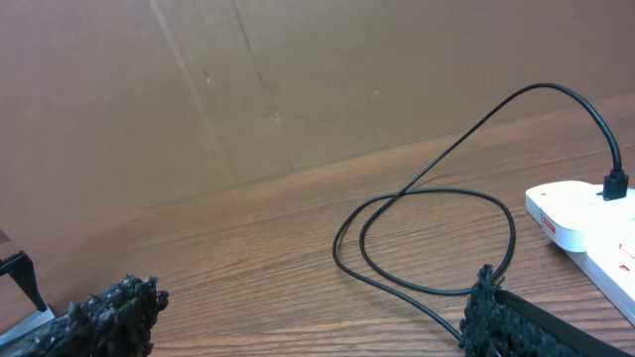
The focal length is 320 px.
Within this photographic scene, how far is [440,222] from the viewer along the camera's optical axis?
38.6 centimetres

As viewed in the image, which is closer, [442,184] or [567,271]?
[567,271]

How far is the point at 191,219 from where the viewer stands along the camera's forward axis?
613 millimetres

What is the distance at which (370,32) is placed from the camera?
21.04 inches

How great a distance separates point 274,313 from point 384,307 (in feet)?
0.384

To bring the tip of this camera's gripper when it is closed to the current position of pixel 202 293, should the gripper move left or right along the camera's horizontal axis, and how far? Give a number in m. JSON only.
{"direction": "left", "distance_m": 0.142}

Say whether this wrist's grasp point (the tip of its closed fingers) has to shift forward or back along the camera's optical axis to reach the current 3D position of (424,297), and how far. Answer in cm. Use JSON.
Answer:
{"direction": "forward", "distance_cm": 20.5}

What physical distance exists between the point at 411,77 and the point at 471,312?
525 millimetres

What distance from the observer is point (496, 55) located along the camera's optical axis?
1.729ft

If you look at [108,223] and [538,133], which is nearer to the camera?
[538,133]

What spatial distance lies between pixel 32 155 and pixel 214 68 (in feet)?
1.621

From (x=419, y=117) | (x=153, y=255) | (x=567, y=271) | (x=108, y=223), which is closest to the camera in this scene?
(x=567, y=271)

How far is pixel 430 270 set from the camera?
1.072 ft

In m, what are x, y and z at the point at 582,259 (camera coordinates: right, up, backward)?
(0.225, -0.069, -0.267)

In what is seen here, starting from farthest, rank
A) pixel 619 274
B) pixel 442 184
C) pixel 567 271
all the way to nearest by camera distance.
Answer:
pixel 442 184 > pixel 567 271 > pixel 619 274

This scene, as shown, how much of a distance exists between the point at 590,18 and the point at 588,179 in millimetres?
295

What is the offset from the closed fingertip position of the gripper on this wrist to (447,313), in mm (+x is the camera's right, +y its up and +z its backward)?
(116, -84, -184)

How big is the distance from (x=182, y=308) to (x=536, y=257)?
39.3 centimetres

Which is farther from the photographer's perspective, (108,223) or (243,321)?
(108,223)

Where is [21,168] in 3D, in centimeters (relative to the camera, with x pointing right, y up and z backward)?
(-68.0, 2.1, -73.9)

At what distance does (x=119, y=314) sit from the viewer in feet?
0.251

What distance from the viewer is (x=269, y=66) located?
0.579m

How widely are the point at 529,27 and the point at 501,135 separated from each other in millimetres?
173

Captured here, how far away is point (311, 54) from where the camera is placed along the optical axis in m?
0.561

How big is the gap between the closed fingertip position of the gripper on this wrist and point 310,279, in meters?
0.289

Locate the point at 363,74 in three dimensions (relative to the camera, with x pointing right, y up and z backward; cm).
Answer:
(8.6, 18.0, -56.6)

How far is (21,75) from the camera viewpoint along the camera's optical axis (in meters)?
0.640
